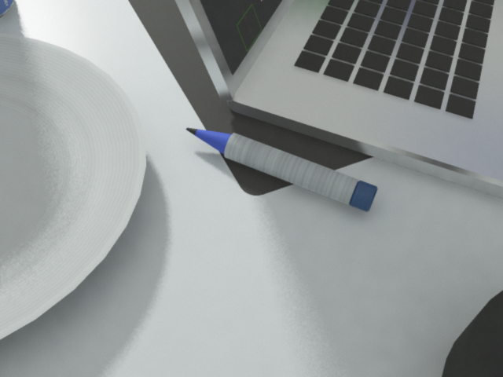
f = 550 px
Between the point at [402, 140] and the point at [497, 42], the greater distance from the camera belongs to the point at [497, 42].
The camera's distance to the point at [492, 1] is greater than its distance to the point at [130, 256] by 14.5 centimeters.
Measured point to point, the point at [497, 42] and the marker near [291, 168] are 19.4 centimeters apart.
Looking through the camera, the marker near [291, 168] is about 28.9 centimeters away.
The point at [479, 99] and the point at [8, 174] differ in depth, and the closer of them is the point at [8, 174].
